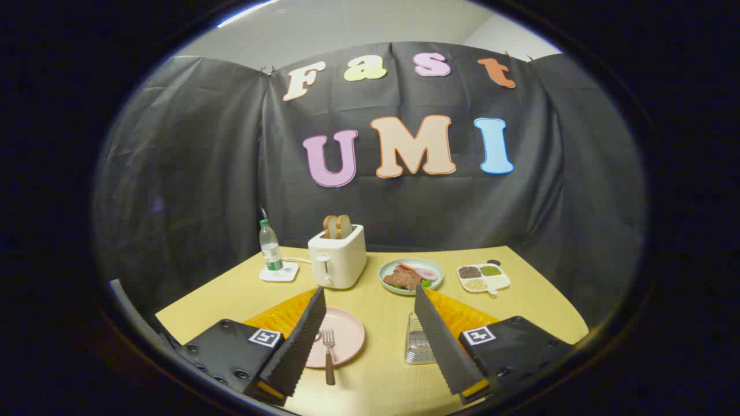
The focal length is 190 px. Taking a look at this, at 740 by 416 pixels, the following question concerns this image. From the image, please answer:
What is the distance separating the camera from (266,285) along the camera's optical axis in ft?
1.650

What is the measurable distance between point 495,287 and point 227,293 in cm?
81.7

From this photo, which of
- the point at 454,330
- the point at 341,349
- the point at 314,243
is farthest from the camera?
the point at 314,243

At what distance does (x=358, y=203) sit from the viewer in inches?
33.14

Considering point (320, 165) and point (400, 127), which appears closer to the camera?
point (400, 127)

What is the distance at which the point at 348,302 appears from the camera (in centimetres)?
44.9

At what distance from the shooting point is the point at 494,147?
0.639 metres

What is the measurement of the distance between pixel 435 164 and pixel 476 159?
18.7cm

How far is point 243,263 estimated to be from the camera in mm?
639

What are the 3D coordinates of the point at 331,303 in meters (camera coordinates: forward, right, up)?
(0.443, -0.111, -0.267)

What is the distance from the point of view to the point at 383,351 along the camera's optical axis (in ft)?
0.911

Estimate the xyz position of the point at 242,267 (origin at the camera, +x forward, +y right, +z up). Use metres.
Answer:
(0.606, -0.533, -0.239)

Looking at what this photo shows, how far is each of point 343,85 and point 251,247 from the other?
1.079 meters

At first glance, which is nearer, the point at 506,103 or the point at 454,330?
the point at 454,330

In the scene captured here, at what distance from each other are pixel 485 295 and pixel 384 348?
1.022ft

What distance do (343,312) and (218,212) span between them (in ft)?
2.630

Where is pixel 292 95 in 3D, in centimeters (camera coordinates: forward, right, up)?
(75.7, -44.3, 76.2)

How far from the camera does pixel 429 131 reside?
0.696 m

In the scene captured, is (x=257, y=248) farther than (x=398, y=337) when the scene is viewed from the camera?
Yes

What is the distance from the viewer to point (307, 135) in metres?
0.807

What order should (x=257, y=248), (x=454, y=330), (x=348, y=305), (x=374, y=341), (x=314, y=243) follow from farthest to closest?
(x=257, y=248), (x=314, y=243), (x=348, y=305), (x=374, y=341), (x=454, y=330)

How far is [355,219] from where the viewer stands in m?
0.862

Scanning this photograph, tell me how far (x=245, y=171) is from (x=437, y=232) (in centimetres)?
101.3
